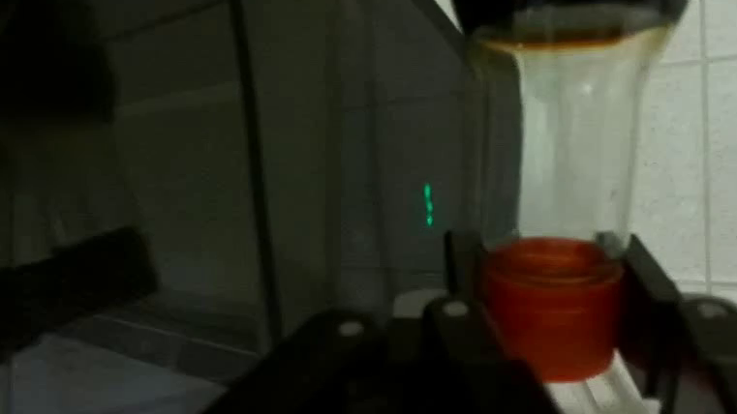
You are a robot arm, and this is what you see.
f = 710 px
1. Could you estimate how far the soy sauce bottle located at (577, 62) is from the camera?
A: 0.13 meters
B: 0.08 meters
A
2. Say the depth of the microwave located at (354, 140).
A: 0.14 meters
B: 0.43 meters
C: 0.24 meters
C
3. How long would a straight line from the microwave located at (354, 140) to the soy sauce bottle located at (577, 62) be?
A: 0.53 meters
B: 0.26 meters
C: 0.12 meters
C
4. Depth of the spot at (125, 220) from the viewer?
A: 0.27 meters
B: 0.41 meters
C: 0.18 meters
C
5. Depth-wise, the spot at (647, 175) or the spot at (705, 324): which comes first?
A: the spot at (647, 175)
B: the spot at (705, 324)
B
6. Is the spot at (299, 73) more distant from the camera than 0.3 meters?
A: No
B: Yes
A
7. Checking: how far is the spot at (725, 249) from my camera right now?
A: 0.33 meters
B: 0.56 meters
A
